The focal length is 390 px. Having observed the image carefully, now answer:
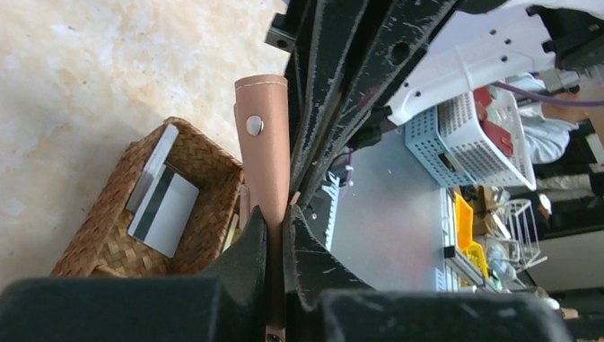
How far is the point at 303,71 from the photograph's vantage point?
0.194 meters

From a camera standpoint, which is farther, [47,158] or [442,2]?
[47,158]

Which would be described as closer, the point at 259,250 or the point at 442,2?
the point at 259,250

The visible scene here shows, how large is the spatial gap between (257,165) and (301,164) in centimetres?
4.6

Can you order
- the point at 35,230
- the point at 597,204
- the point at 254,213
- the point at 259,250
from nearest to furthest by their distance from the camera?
the point at 259,250, the point at 254,213, the point at 35,230, the point at 597,204

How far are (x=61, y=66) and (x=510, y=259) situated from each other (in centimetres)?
381.0

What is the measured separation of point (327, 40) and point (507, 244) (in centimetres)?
387.9

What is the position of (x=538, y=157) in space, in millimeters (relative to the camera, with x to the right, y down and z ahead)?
(924, -54, 1567)

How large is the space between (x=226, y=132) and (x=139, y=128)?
12.4 cm

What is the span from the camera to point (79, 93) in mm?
362

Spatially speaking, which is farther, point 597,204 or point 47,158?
point 597,204

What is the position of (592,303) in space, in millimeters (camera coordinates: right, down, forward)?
(2860, 1309, 3988)

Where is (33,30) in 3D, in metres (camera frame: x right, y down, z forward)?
(-0.254, -0.133, 0.346)

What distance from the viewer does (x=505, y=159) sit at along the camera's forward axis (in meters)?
0.859

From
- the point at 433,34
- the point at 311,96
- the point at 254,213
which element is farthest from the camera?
the point at 433,34

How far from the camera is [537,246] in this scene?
12.652 ft

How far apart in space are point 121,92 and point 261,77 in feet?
1.087

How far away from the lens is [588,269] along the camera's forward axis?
392.1 cm

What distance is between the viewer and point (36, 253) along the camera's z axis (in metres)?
0.297

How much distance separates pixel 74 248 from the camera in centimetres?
29.5

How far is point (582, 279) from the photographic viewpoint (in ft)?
13.130

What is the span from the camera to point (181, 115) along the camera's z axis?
0.453 meters

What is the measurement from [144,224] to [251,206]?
277 mm
